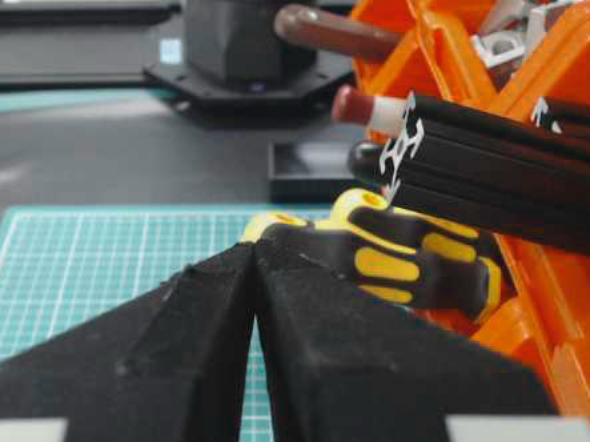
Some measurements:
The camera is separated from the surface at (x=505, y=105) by 234 mm.
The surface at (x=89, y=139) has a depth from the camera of 717 mm.
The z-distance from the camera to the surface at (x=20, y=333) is 529 mm.
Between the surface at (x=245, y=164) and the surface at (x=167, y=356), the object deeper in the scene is the surface at (x=245, y=164).
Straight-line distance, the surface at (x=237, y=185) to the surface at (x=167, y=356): 573 mm.
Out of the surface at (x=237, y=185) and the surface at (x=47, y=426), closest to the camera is the surface at (x=47, y=426).
